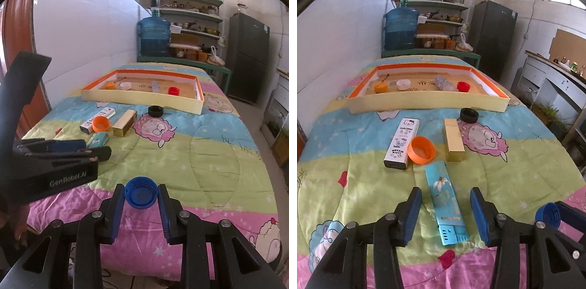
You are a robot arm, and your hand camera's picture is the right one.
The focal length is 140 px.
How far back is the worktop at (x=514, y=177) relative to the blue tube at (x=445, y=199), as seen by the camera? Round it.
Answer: About 4 cm.
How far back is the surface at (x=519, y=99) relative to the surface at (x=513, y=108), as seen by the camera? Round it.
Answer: About 112 cm.
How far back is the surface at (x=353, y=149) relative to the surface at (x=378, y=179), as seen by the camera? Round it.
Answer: About 2 cm.
